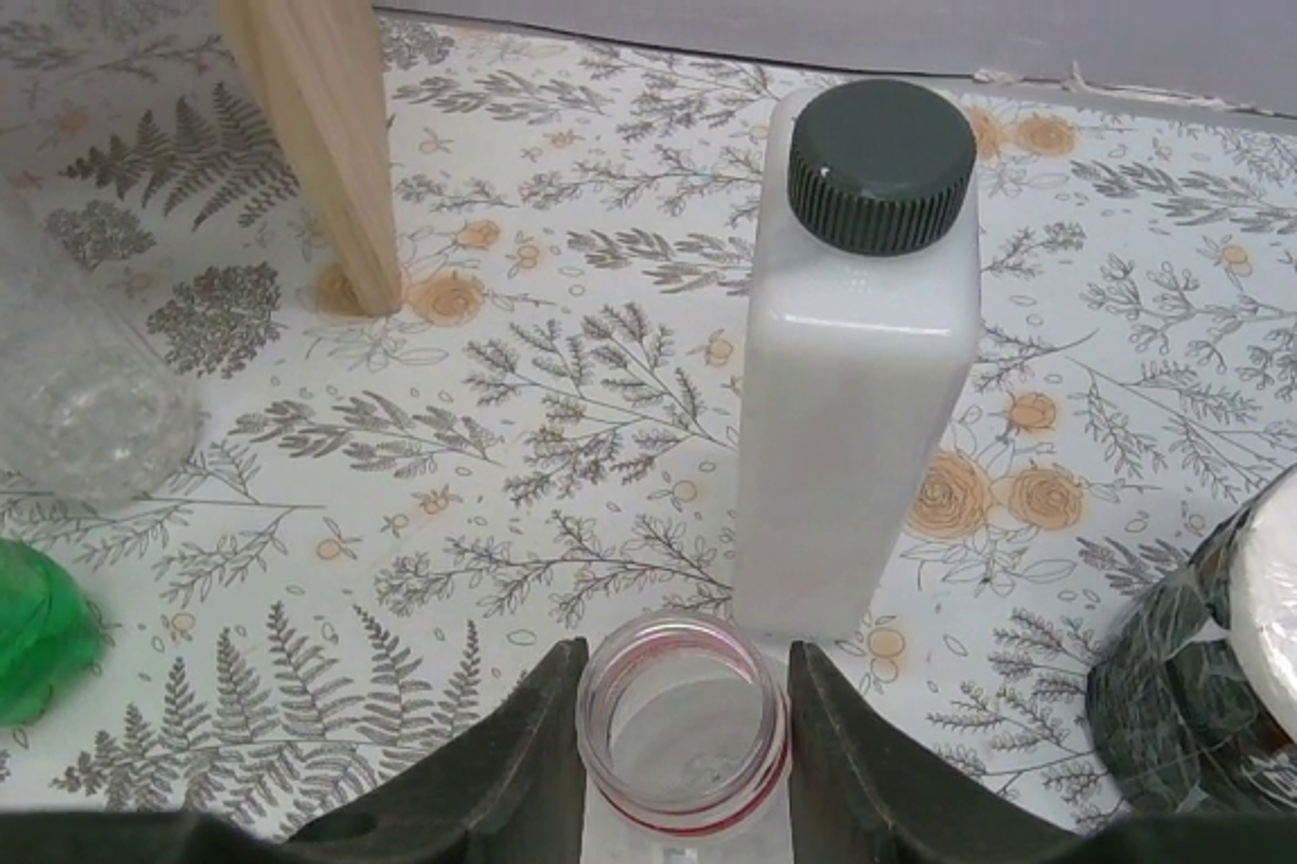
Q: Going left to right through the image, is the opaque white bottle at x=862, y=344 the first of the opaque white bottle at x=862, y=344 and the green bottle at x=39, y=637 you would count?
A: No
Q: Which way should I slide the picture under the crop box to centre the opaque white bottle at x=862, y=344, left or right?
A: Left
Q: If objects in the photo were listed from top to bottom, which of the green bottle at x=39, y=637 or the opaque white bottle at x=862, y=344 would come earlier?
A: The opaque white bottle
